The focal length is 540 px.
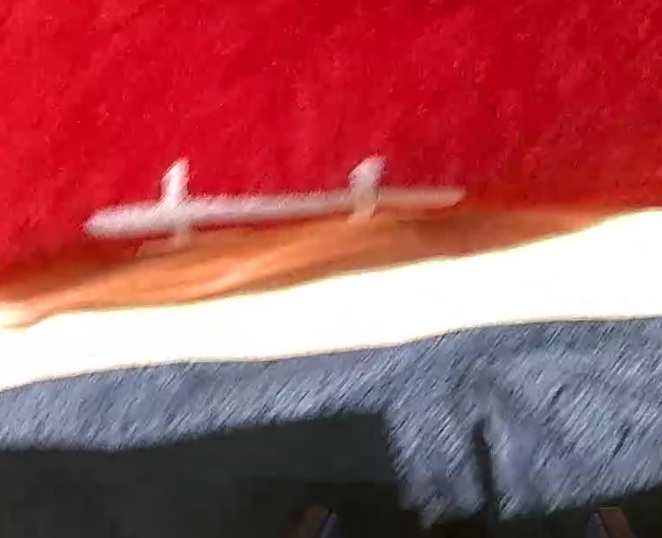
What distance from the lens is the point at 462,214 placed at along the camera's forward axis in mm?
236

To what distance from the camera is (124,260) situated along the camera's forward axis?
9.67 inches

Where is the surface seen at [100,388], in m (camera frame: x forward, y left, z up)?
(0.225, 0.107, -0.048)

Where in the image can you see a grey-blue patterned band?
(547, 385)

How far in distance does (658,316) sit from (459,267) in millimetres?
87

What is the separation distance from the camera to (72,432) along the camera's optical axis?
213 mm

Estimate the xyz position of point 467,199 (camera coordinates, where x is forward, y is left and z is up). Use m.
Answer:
(0.227, -0.058, 0.031)

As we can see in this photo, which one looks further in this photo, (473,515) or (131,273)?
(131,273)

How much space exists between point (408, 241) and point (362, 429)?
9.0cm

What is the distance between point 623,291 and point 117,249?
22.7cm

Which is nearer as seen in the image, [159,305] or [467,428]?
[467,428]

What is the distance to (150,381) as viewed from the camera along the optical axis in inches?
8.74

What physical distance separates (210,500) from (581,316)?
16.2 centimetres

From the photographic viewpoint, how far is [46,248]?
0.235m

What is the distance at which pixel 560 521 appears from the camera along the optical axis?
152mm

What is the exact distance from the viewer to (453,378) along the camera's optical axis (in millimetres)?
191

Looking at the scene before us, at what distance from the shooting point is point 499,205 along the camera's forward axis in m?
0.229

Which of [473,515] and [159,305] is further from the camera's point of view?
[159,305]
